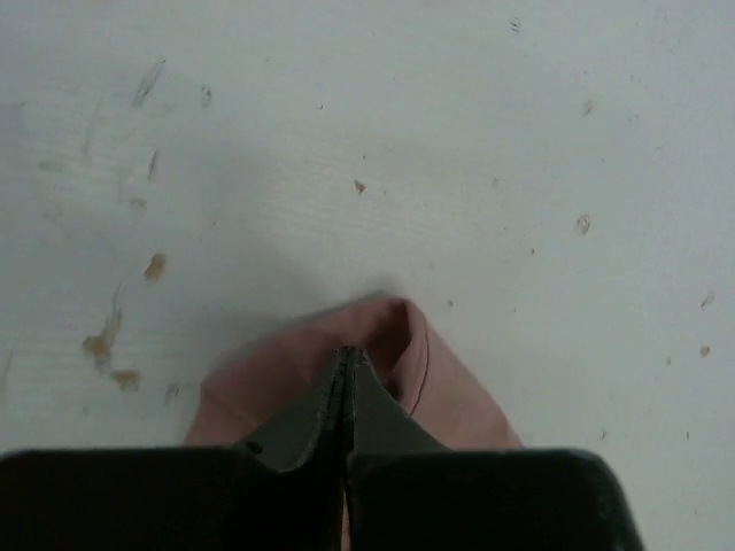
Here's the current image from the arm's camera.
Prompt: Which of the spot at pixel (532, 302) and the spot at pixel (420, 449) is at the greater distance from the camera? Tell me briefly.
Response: The spot at pixel (532, 302), by depth.

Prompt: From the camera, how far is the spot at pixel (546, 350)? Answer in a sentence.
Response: I'd estimate 7.6 in.

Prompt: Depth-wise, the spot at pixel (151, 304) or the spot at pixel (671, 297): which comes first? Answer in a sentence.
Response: The nearer one is the spot at pixel (151, 304).

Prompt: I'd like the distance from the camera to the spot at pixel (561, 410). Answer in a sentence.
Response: That's 8.0 in.

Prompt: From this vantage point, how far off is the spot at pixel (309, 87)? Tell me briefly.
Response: Roughly 5.6 in from the viewpoint.

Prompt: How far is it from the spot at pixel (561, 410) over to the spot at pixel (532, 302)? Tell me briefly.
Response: Roughly 2.2 in in a straight line.

